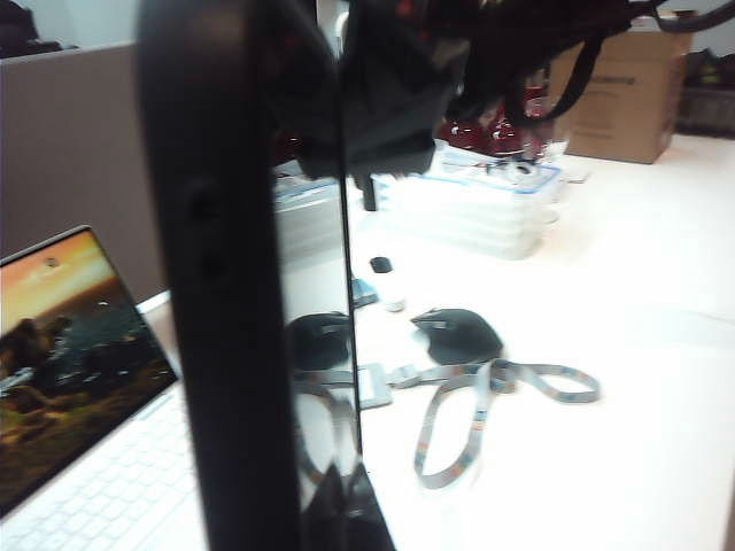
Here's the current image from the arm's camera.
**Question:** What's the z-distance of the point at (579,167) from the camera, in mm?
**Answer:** The depth is 1150 millimetres.

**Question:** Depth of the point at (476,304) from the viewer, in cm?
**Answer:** Roughly 70.5 centimetres.

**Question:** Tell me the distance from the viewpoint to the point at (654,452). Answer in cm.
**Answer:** It's 47.3 centimetres away.

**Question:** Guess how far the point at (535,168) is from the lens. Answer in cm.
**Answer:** About 78.6 centimetres.

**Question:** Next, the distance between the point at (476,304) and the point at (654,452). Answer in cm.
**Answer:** That's roughly 28.6 centimetres.

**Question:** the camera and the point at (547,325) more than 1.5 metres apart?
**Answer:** No

